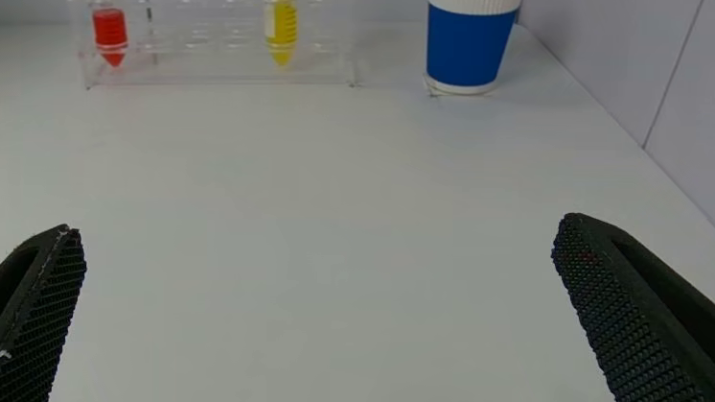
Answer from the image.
I need to know which is nearer the camera, the spot at (x=551, y=362) or the spot at (x=147, y=10). -> the spot at (x=551, y=362)
What depth does the camera see the spot at (x=514, y=290) at (centimeters)? -> 33.8 centimeters
Need to know if the spot at (x=219, y=333) is further from the camera than the spot at (x=198, y=22). -> no
